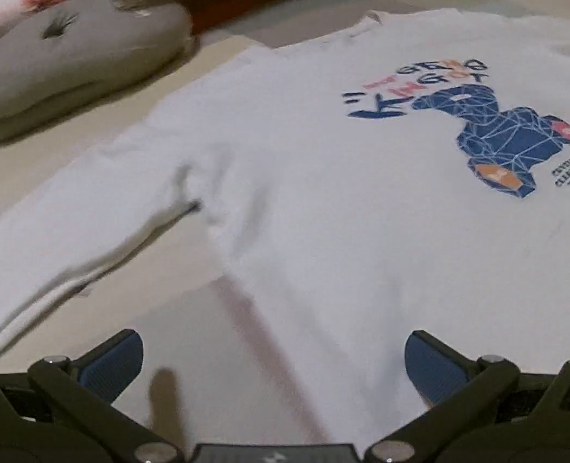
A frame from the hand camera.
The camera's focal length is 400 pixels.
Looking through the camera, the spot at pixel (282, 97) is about 31 centimeters away.
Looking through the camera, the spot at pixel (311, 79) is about 33 centimeters away.
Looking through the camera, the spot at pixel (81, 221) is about 23 centimeters away.
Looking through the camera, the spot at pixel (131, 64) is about 40 centimeters away.
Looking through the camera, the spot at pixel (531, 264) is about 16 centimeters away.
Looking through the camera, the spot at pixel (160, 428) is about 14 centimeters away.
